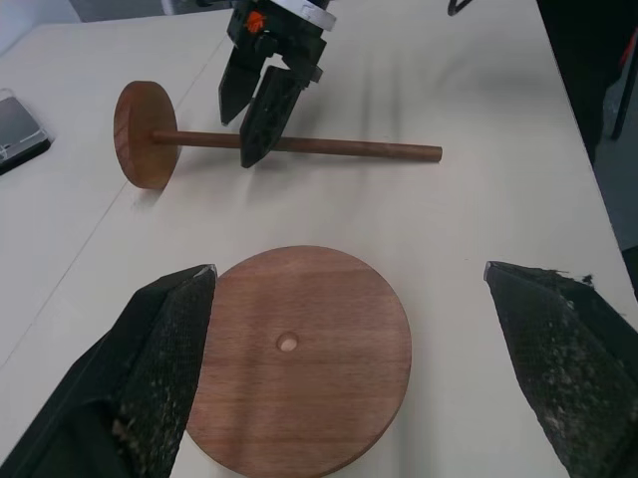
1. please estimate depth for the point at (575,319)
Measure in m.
About 0.067 meters.
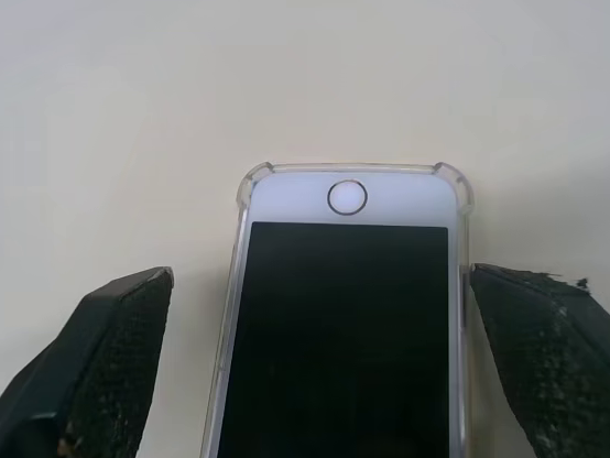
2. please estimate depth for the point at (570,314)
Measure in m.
About 0.067 meters.
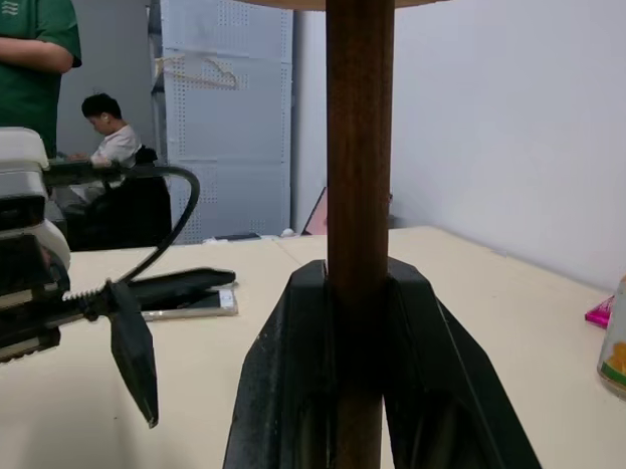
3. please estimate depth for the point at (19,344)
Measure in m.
About 0.182 meters.
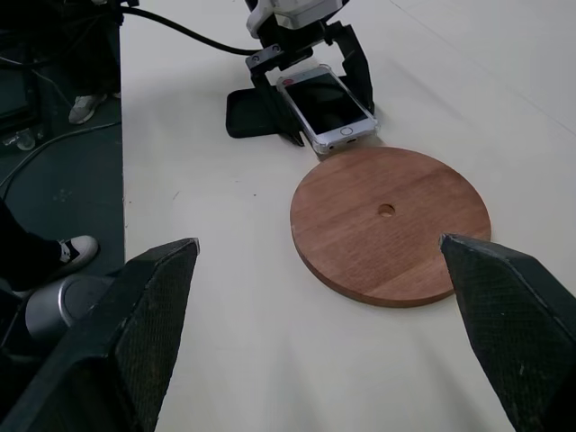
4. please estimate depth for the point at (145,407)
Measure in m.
About 0.065 meters.
